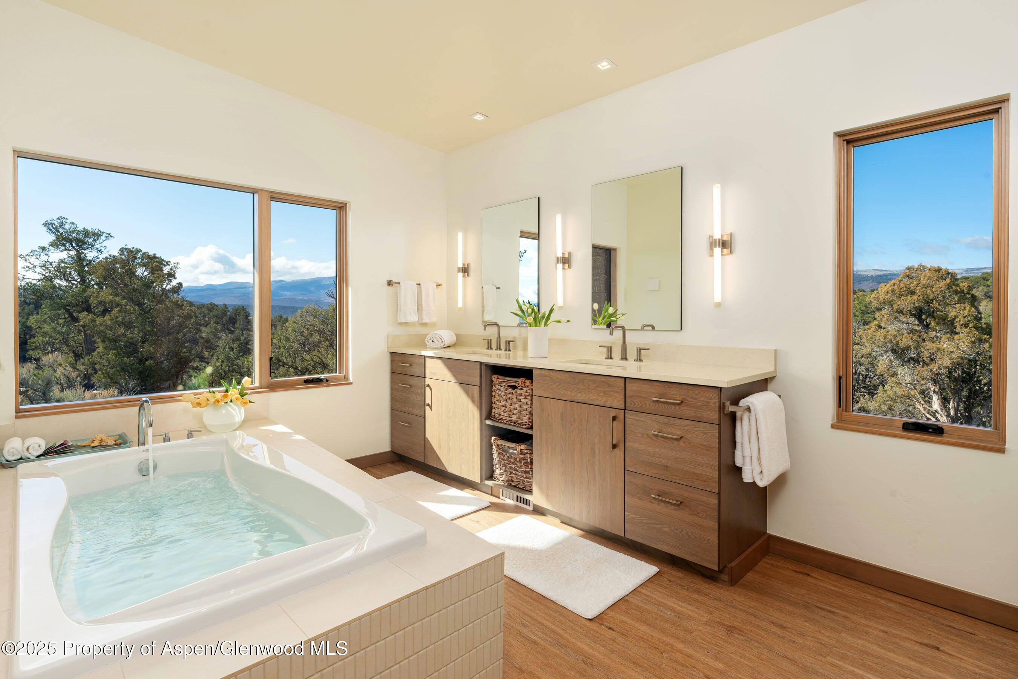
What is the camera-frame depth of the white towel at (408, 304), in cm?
405.9
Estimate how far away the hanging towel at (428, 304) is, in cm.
414.6
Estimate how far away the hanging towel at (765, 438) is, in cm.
225.8
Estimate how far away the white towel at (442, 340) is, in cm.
411.7
